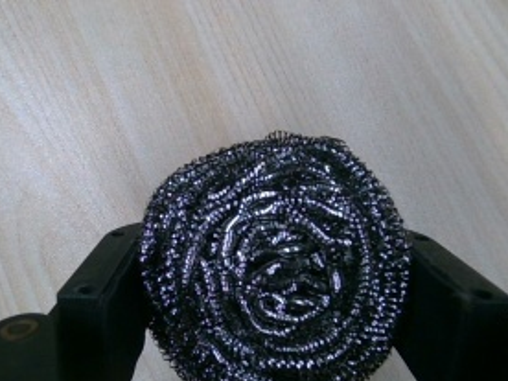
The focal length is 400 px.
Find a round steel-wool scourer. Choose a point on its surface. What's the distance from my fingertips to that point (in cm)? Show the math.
Where the fingertips would meet: at (255, 244), depth ≈ 11.2 cm
Round steel-wool scourer: at (275, 243), depth ≈ 6.3 cm
Ahead = object depth − fingertip depth = 6.3 − 11.2 = -4.9 cm
Right of the fingertips ≈ -0.1 cm
Down from the fingertips ≈ -0.3 cm
Distance = √(ahead² + right² + down²) = √((-4.9)² + (-0.1)² + (-0.3)²) = 4.9 cm
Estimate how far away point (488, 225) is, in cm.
11.9
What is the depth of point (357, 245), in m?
0.064
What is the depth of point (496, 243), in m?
0.119
